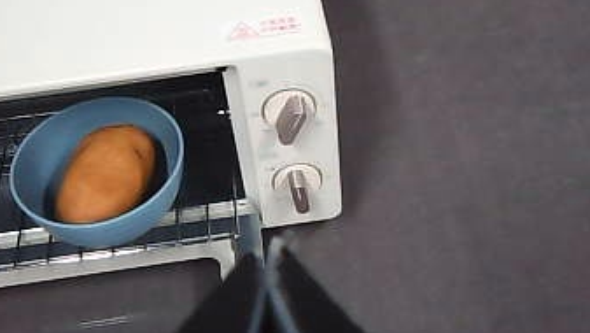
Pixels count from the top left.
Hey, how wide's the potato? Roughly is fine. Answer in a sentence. My estimate is 6 cm.
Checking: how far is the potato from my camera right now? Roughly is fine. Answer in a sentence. The depth is 54 cm.
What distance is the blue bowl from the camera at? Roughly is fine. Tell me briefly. Approximately 58 cm.
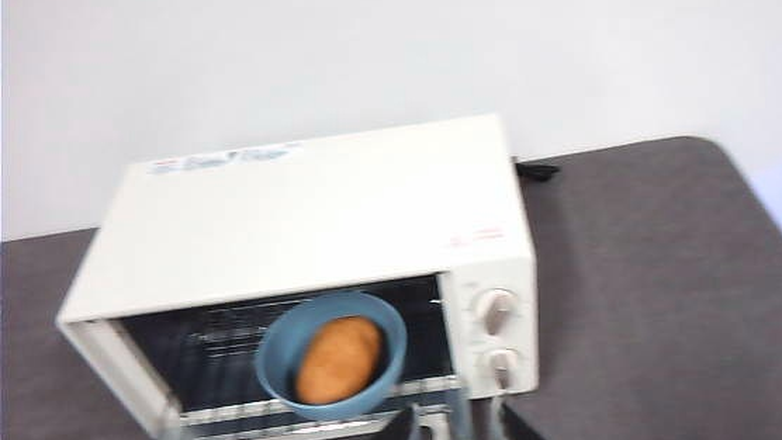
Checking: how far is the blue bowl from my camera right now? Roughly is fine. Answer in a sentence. The depth is 55 cm.
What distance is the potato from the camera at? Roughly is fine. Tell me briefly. Approximately 51 cm.
